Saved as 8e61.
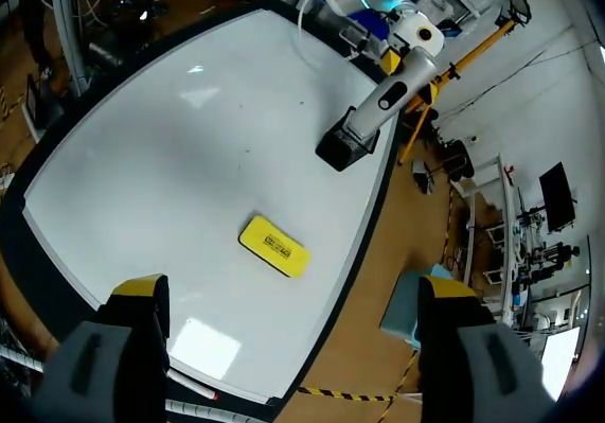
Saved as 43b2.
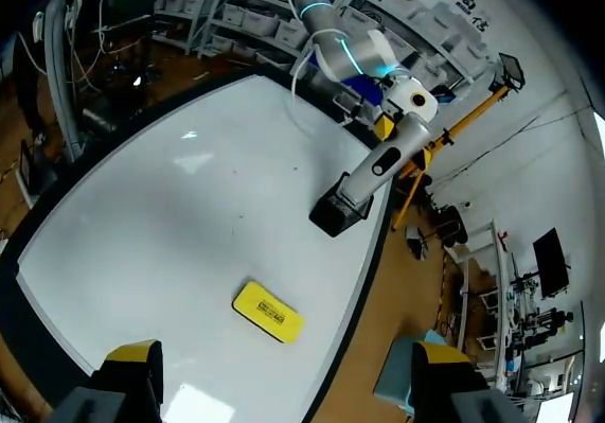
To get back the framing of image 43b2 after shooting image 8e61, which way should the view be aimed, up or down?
up

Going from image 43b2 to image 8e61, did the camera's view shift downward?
yes

